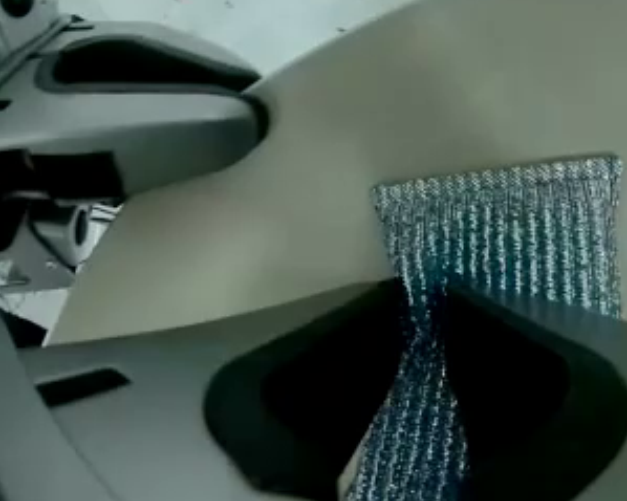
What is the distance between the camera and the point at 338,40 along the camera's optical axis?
0.091m

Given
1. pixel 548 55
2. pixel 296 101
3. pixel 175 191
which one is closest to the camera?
pixel 548 55

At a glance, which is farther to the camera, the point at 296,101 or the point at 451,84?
the point at 296,101

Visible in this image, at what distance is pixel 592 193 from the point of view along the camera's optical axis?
81 mm

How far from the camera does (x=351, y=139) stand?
0.112 meters

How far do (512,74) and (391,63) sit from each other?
0.136 feet

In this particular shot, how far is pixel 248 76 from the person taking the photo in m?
0.114

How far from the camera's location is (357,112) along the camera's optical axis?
105 millimetres

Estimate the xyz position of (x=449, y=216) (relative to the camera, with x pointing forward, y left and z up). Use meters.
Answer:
(0.109, -0.049, 0.010)

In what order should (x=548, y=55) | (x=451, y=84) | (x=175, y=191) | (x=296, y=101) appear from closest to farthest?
(x=548, y=55) → (x=451, y=84) → (x=296, y=101) → (x=175, y=191)

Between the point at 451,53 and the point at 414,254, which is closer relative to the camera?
the point at 451,53

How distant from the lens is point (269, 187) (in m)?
0.131

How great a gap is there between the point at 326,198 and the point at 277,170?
22mm

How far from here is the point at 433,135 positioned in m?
0.103

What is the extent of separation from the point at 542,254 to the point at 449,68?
0.073 metres

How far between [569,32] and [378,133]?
0.240 feet

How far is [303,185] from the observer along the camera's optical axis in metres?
0.127

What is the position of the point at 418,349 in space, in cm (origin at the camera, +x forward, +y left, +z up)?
(12.4, -3.8, -4.0)

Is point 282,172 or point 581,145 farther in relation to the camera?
point 282,172

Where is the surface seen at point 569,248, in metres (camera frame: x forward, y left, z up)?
(0.088, -0.085, -0.006)

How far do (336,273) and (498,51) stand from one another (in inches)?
4.12

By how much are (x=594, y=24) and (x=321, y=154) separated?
4.06 inches

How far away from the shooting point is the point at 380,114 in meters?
0.102
